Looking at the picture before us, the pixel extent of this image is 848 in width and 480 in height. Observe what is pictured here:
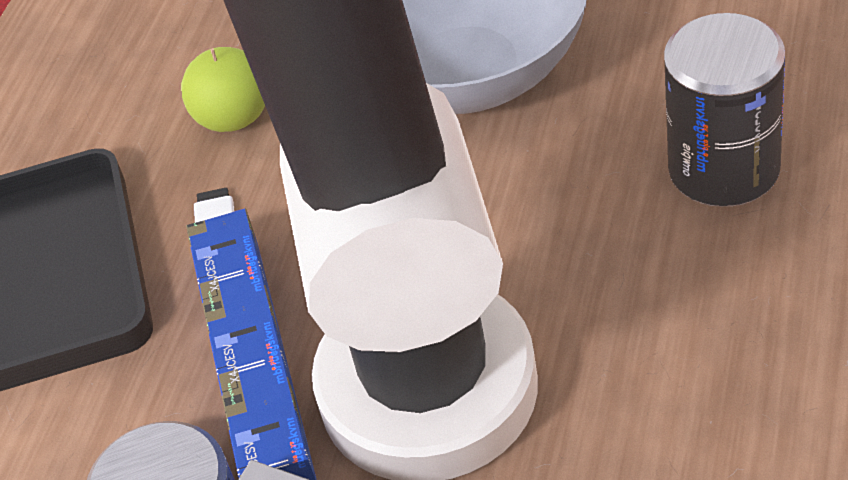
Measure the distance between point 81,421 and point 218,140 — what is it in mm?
250

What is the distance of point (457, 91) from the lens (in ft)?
3.49

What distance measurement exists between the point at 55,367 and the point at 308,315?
167mm

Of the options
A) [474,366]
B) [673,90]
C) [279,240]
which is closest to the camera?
[474,366]

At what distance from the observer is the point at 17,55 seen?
1255 millimetres

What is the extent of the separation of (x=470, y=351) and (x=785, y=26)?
39.9 cm

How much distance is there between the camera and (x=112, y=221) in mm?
1115

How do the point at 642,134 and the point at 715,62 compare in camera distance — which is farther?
the point at 642,134

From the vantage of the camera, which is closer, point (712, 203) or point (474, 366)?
point (474, 366)

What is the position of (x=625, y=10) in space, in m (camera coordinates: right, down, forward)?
(0.151, -0.171, 1.189)

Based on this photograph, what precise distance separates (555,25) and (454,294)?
0.38 m

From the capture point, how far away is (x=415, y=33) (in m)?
1.20

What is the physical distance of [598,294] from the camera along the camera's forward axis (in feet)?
3.33

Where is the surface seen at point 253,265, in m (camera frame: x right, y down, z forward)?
(-0.110, 0.016, 1.023)

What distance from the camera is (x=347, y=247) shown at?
2.593 ft

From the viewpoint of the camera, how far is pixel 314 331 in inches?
40.49

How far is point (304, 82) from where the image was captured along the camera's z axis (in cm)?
73.3
